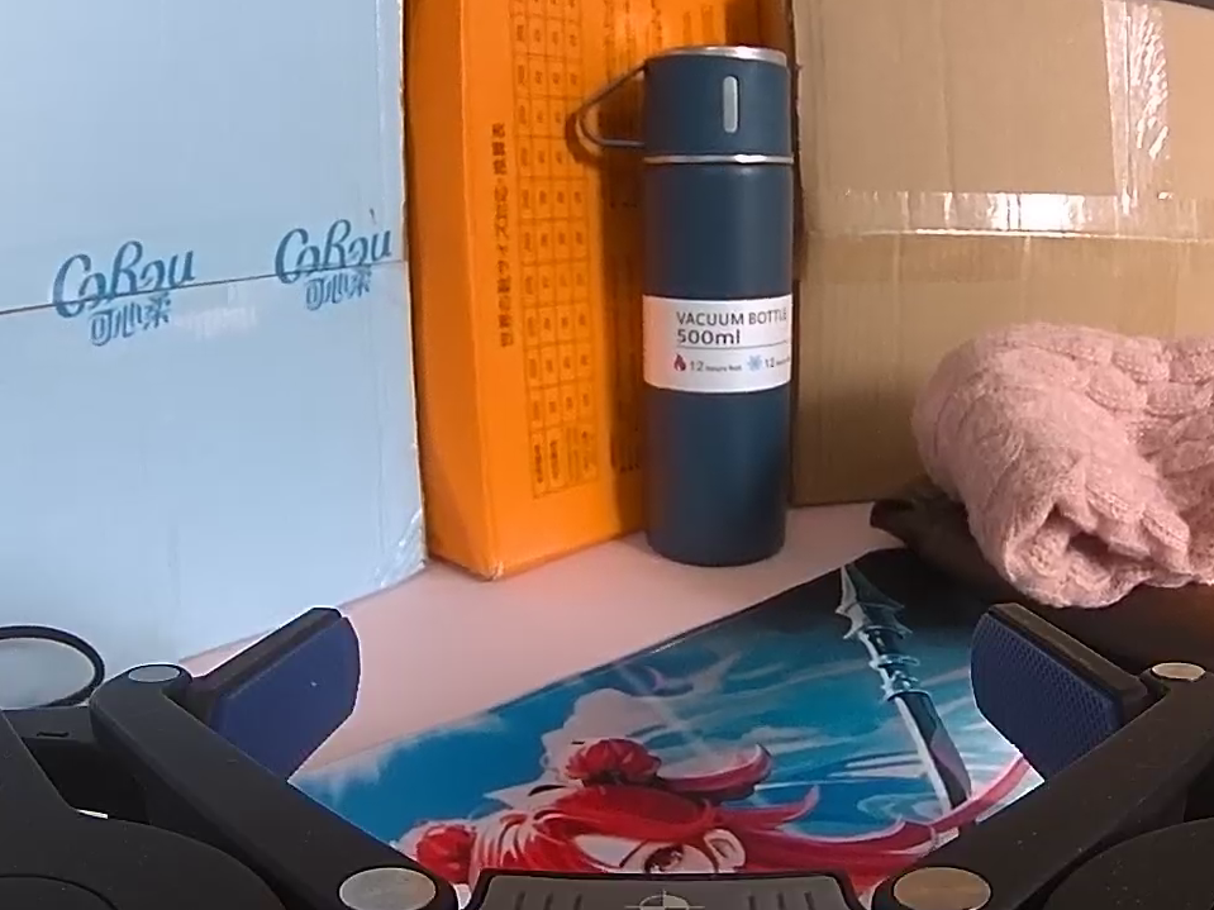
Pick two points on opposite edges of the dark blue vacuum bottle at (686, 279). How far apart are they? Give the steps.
Real size ≈ 22.1 cm
Endpoints: (682, 49), (691, 564)
Size in pixels = √((691 - 682)² + (564 - 49)²) = 515 px
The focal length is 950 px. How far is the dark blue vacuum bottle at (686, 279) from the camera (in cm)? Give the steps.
Distance from the camera = focal length × real size / size in pixels = 950 × 22.1 / 515 = 40.8 cm
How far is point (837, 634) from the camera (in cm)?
33.7
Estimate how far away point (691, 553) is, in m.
0.414
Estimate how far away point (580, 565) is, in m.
0.415
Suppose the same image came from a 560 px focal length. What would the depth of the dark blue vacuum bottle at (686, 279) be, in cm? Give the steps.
Distance from the camera = focal length × real size / size in pixels = 560 × 22.1 / 515 = 24.0 cm
